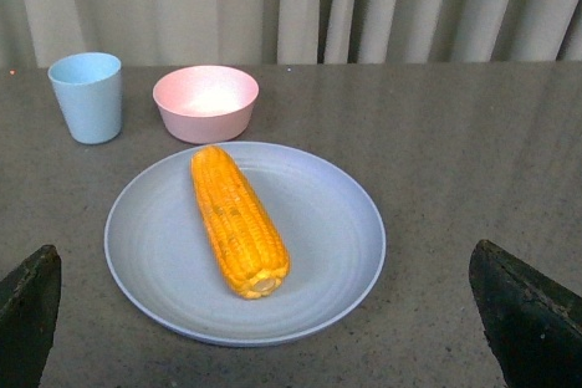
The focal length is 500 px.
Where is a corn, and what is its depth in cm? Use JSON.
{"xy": [251, 254], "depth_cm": 35.0}
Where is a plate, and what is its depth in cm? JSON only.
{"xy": [161, 258], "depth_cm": 40.0}
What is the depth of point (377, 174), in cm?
50.1
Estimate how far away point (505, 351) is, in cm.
8.8
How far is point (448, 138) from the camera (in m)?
0.556
